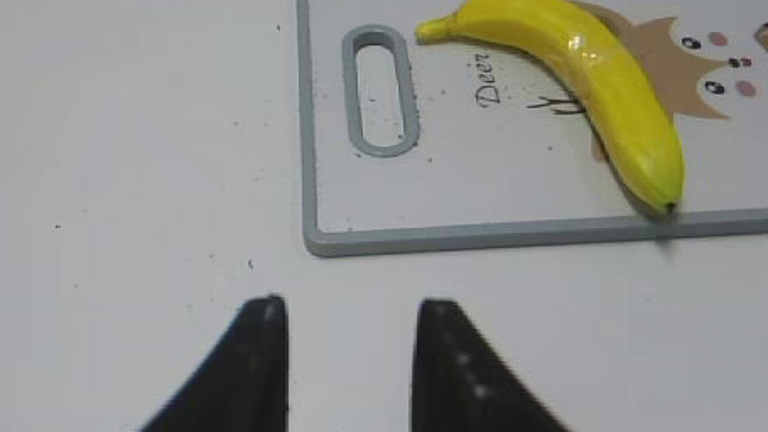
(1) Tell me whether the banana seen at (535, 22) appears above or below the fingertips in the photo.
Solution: above
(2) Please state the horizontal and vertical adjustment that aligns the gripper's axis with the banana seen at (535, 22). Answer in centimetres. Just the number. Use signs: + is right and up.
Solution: +11.1, -3.6
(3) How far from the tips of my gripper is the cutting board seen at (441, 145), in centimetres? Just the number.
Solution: 33.3
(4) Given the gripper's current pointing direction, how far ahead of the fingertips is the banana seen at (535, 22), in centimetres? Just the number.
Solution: 36.1
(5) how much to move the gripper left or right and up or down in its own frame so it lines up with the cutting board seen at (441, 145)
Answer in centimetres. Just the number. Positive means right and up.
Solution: +5.5, -9.2
